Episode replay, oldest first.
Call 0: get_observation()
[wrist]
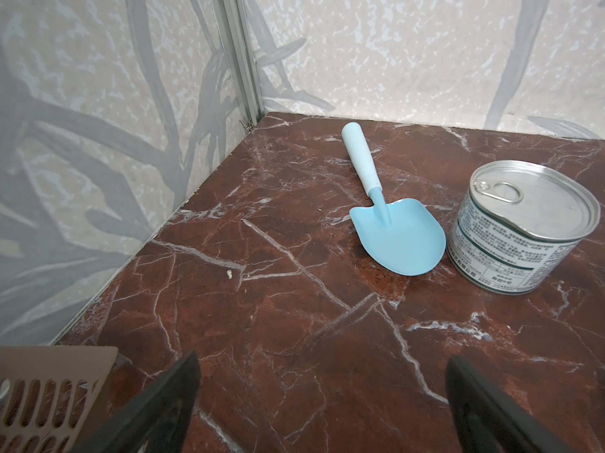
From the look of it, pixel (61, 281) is 263 mm from the camera.
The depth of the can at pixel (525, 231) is 144 mm.
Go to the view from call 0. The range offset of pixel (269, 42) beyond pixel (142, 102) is 97 mm.
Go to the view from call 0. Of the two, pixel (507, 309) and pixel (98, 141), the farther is pixel (98, 141).
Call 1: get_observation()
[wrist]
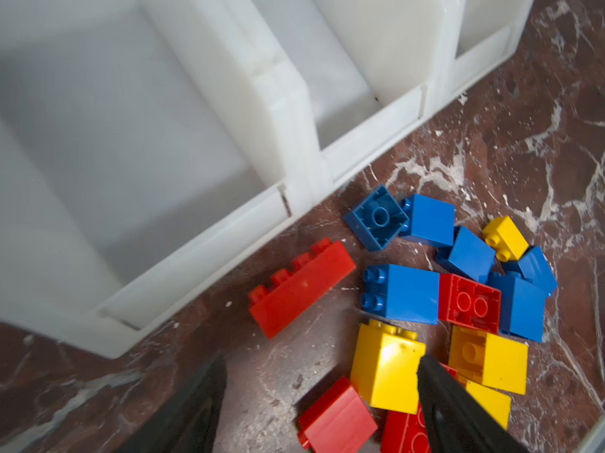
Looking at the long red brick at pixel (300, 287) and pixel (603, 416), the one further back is pixel (603, 416).
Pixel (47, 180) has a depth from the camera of 153 mm.
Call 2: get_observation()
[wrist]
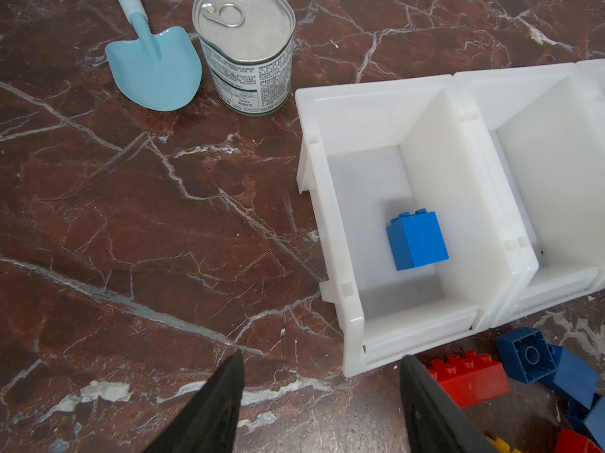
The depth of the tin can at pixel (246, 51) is 194 mm.
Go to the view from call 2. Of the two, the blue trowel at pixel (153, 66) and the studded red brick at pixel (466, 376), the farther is the blue trowel.
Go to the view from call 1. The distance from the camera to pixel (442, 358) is 194 mm.
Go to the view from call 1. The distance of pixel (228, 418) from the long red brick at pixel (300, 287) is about 88 mm.
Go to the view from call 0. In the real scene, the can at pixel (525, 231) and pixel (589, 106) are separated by 335 mm, point to point.
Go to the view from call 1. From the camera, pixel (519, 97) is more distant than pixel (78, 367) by 110 mm.
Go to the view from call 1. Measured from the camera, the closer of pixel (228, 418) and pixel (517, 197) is pixel (228, 418).
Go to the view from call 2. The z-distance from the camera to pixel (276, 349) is 205 mm.
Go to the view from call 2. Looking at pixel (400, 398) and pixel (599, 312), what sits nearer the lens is pixel (400, 398).
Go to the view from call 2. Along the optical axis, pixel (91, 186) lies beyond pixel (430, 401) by 155 mm.
